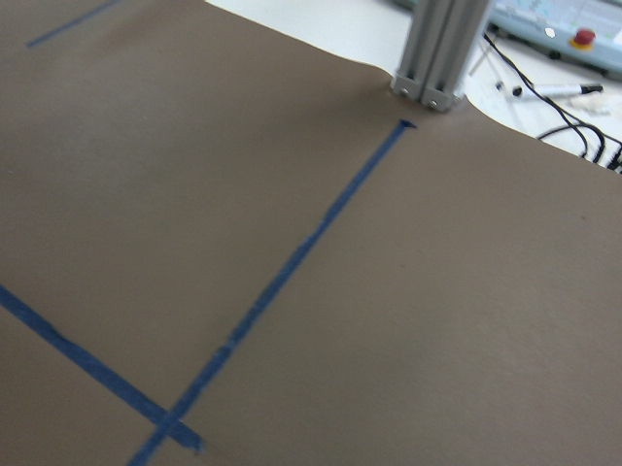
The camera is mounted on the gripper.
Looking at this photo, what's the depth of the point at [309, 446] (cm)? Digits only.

28.0

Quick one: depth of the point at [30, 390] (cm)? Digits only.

29.3

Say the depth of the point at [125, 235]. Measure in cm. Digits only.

34.6

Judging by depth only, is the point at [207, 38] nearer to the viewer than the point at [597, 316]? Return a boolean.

false

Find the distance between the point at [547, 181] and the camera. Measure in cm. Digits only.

37.5

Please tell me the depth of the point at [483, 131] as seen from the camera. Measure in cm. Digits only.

39.9

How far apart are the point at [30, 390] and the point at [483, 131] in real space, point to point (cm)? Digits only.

40.2

